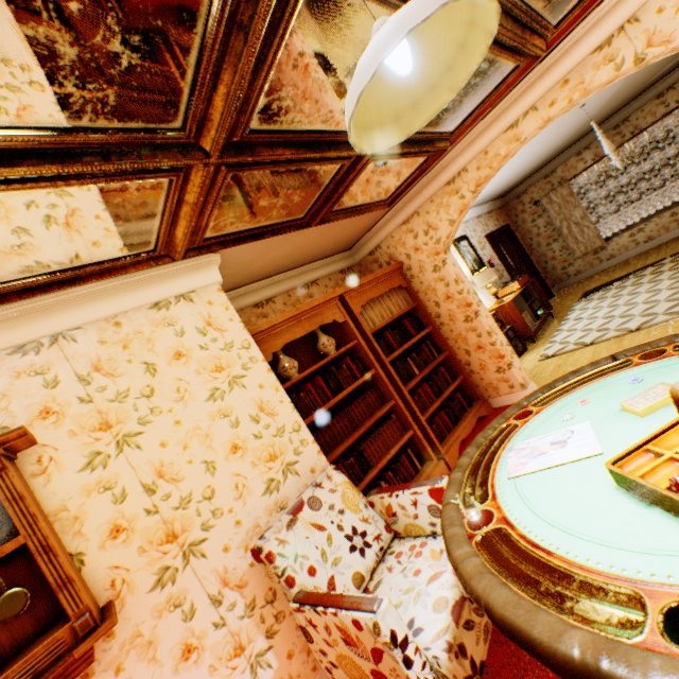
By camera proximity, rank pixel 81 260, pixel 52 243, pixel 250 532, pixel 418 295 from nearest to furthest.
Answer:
pixel 52 243, pixel 81 260, pixel 250 532, pixel 418 295

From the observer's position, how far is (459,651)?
4.91 ft

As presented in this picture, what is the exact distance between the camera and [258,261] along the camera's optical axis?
3674 mm

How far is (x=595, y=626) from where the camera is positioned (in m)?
0.73

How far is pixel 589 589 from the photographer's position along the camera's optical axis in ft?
2.63

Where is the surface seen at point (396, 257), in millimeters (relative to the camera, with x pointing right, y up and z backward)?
(843, 1221, -5043)

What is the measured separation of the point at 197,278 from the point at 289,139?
133 cm

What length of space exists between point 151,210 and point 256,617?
2617 millimetres

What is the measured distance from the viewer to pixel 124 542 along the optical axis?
1984 mm

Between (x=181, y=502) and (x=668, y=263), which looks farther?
(x=668, y=263)

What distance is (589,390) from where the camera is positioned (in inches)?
63.2

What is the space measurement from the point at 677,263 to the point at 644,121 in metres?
3.86

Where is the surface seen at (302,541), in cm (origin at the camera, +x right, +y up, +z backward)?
(-23, -127, -214)

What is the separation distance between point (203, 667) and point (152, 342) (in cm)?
203

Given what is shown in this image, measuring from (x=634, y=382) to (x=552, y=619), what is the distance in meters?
1.13

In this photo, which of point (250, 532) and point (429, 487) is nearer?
point (429, 487)

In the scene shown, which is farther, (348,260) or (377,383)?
(348,260)

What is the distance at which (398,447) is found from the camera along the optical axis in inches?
149

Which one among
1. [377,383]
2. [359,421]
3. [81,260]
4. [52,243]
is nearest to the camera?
[52,243]

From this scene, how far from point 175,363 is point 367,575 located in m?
1.95

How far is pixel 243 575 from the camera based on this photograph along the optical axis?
7.38 ft

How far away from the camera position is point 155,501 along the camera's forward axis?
2133mm

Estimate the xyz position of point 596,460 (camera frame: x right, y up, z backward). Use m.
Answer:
(0.88, -0.42, -1.17)
